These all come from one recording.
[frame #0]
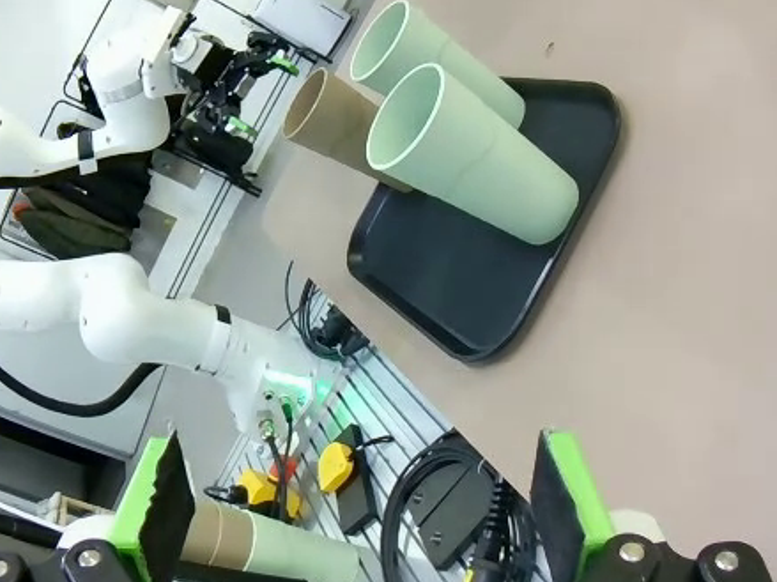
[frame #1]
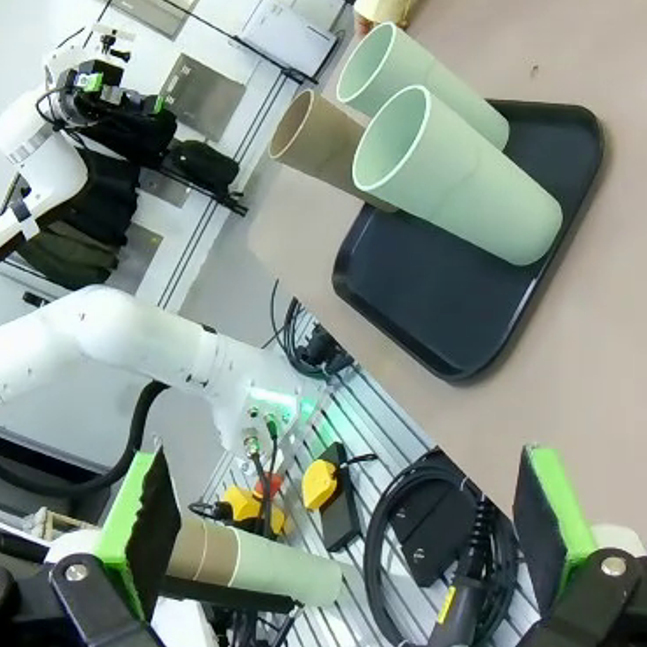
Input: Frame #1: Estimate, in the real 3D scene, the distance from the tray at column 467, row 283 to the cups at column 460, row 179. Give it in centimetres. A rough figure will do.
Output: 16 cm.
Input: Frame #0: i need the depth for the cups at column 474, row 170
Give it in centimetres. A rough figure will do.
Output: 44 cm.
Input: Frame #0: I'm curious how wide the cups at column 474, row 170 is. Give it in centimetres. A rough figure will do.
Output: 8 cm.
